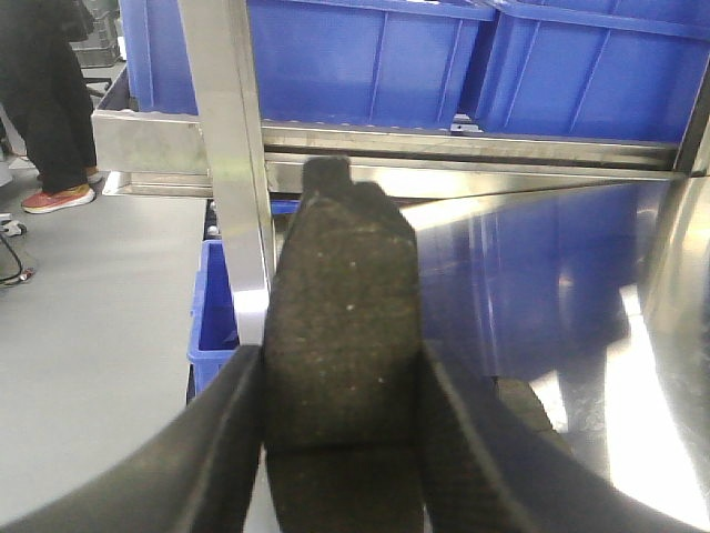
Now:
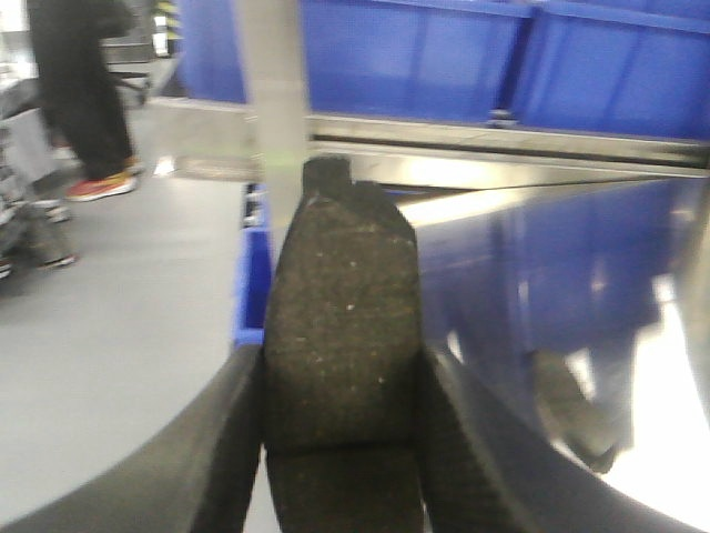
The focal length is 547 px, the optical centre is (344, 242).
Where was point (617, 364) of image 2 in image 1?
[585, 386]
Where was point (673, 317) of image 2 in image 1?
[640, 331]
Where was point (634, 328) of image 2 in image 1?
[601, 345]
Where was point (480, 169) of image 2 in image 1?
[443, 177]
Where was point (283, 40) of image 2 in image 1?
[230, 47]
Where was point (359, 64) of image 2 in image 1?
[316, 71]
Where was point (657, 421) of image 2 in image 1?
[628, 447]
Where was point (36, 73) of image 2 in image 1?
out of view
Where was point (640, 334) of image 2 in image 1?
[608, 351]
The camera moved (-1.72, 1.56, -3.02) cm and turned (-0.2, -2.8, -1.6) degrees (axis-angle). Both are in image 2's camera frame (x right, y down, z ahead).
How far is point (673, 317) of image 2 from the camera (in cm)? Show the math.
Match in image 1: (640, 331)
Lens distortion: small
Without the rotation = (640, 331) rotated by (0.2, 2.8, 1.6) degrees = (673, 340)
Parallax in y = 340 - 317 = 23 px
Pixels from centre = 340 - 242 = 98 px
Depth = (focal length * move down - pixels from centre * move ahead) / parallax = (547 * 1.56 - 98 * (-3.02)) / 23 = (853.32 - (-295.96)) / 23 = 1149.28 / 23 = 50.0 cm
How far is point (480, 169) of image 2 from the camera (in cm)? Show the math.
Match in image 1: (443, 177)
Lens distortion: small
Without the rotation = (443, 177) rotated by (0.2, 2.8, 1.6) degrees = (473, 178)
Parallax in y = 178 - 169 = 9 px, too small to triangulate
Estimated depth ≈ 71.5 cm
